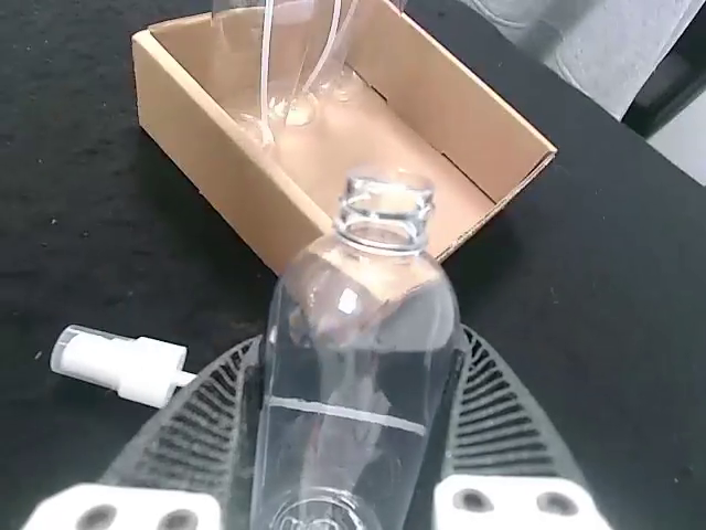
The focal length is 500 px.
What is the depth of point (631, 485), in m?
0.230
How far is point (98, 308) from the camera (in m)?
0.194
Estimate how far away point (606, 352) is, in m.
0.264
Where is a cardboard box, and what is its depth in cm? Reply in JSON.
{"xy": [423, 115], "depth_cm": 29.7}
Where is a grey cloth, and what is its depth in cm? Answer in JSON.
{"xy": [603, 44], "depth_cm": 51.5}
